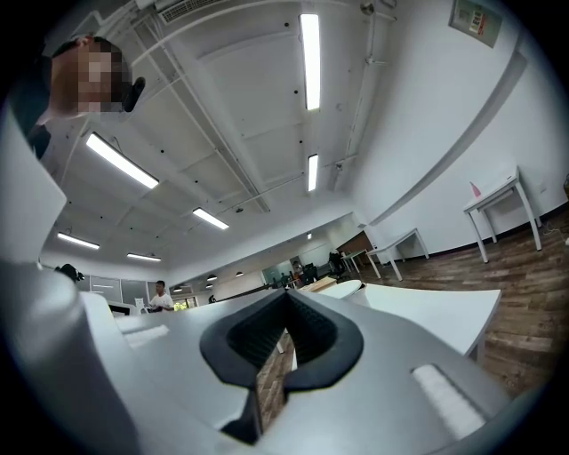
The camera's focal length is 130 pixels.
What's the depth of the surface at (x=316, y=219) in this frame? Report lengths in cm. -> 406
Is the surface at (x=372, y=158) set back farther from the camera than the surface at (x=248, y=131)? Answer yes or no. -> Yes.
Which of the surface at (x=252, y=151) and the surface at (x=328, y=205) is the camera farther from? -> surface at (x=328, y=205)
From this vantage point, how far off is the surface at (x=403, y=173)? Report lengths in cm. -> 184
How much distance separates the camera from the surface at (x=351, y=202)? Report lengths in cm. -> 401
